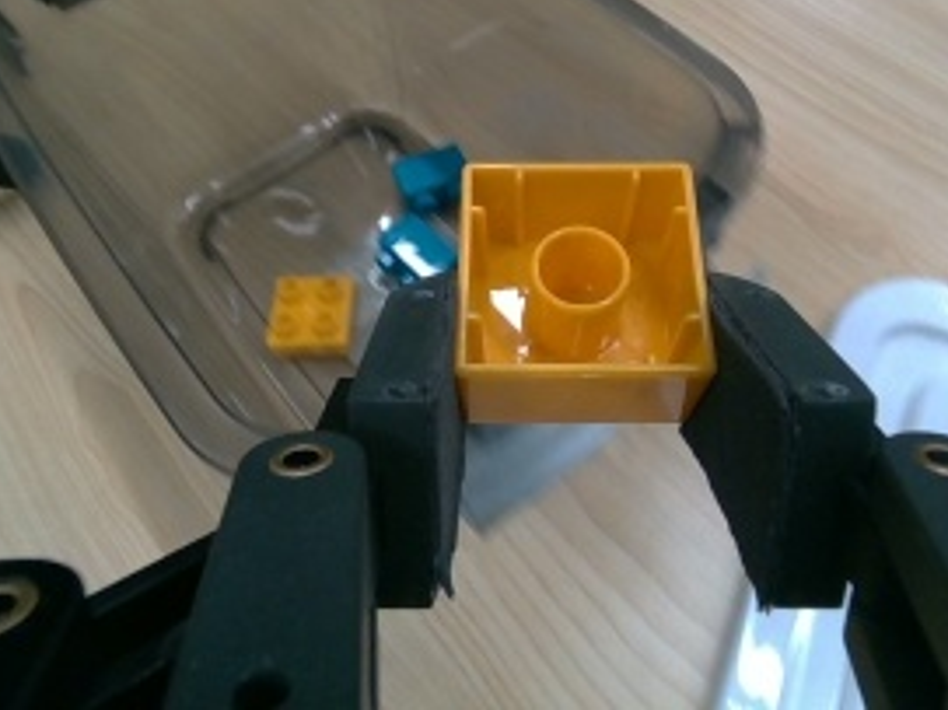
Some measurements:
Does the block at (x=309, y=323) measure less than 70 mm from side to side? Yes or no? -> Yes
The block at (x=309, y=323) — depth? I need it in millimeters. -> 301 mm
